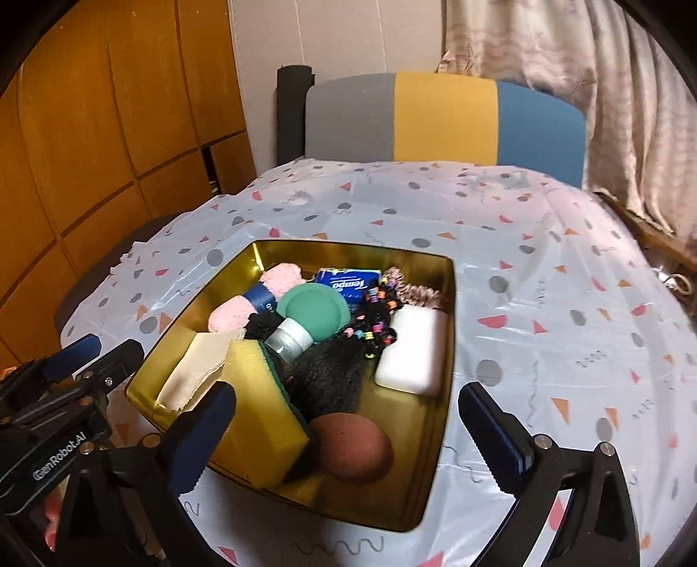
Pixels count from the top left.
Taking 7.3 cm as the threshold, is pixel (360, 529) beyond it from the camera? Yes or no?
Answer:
yes
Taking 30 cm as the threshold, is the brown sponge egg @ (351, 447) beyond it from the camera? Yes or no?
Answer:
no
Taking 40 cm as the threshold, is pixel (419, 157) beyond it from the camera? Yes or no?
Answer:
yes
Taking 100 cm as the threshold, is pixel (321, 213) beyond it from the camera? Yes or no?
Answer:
no
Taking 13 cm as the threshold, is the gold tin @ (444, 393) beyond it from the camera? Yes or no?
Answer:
yes
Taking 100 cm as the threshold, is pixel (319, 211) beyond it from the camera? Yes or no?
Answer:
no
